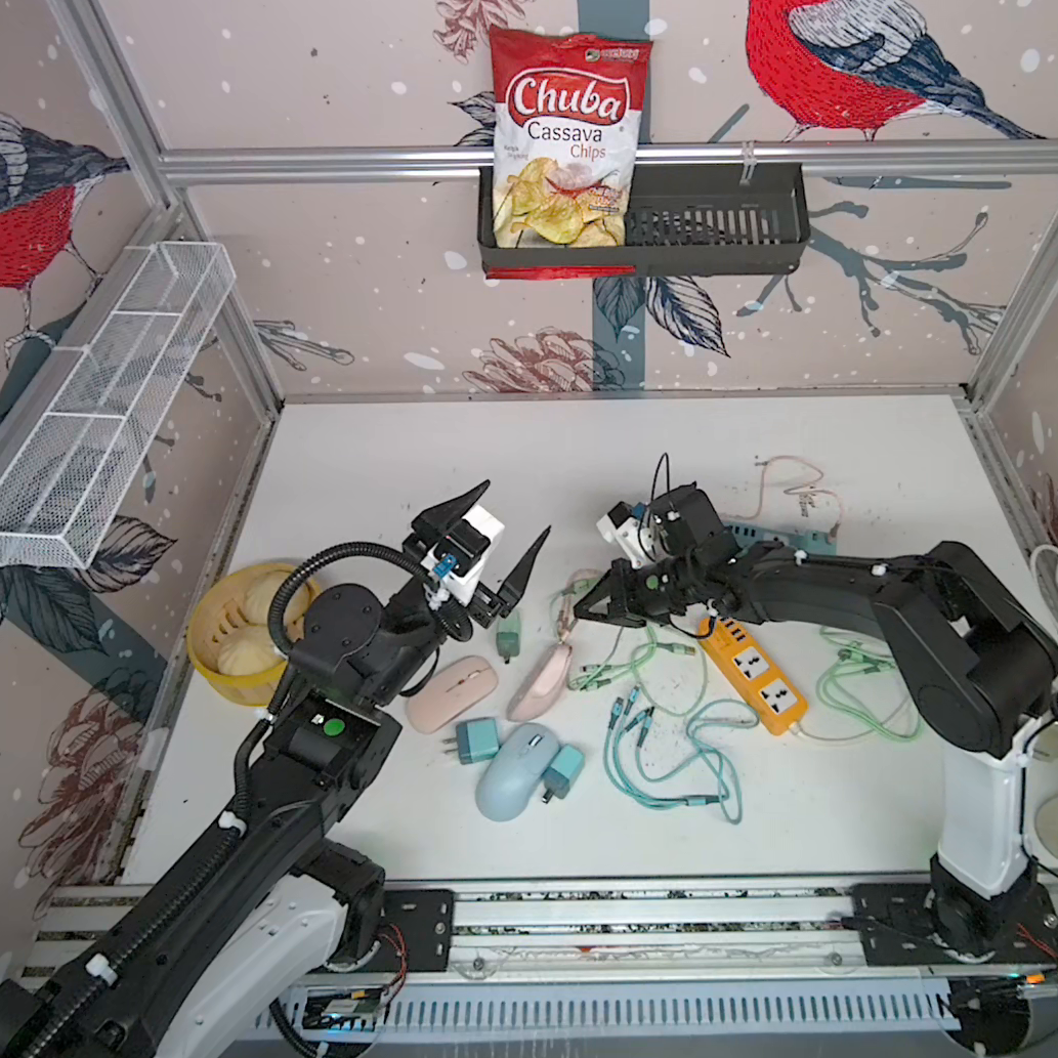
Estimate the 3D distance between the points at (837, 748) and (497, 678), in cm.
41.3
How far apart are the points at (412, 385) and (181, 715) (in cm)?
60.3
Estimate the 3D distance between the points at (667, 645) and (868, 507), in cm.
38.3
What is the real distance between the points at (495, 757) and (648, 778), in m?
0.176
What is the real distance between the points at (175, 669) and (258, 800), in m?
0.570
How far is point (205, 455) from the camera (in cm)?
118.7
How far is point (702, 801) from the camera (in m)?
0.801
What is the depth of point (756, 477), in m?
1.127
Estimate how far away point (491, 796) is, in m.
0.824
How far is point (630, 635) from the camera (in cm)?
96.0
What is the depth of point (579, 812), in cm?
82.4
